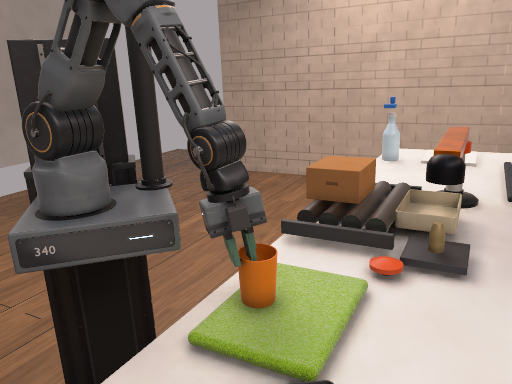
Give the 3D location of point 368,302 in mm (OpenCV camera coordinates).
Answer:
(208, 204, 778)

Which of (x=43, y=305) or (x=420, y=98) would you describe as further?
(x=420, y=98)

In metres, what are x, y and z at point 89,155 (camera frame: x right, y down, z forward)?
(-0.337, -0.074, 0.853)

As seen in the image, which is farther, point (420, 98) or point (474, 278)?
point (420, 98)

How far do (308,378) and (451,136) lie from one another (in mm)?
807

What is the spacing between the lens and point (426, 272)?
2.893 ft

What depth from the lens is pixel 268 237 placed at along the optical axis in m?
3.158

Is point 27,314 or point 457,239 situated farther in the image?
point 27,314

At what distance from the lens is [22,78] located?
94.8cm

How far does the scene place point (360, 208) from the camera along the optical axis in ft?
3.564

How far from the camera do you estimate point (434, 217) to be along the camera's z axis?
1.012m

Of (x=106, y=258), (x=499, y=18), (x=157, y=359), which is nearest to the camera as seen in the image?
(x=157, y=359)

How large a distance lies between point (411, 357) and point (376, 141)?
410.3 cm

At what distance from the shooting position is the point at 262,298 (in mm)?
719

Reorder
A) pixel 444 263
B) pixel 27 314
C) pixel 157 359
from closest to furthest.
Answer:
1. pixel 157 359
2. pixel 444 263
3. pixel 27 314

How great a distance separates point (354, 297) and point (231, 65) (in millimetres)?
4701

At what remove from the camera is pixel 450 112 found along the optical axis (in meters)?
4.100

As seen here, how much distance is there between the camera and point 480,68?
153.07 inches

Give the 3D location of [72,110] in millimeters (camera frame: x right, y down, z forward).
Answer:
(-350, -155, 803)

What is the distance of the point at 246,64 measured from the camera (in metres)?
5.003

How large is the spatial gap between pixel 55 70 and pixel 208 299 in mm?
502

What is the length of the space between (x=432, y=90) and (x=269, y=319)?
4018 millimetres

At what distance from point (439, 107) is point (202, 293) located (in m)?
3.076
